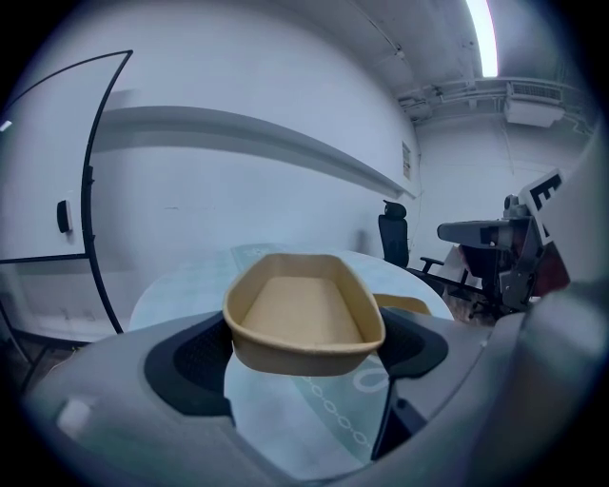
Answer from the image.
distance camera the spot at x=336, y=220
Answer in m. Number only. 1.350
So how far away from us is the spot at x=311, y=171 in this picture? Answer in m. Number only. 1.097
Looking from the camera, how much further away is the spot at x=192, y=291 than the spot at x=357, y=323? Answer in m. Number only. 0.238
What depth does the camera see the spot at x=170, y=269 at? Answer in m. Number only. 0.656
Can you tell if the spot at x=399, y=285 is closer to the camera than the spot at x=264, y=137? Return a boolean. True
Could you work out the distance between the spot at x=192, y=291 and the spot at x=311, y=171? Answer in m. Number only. 1.103
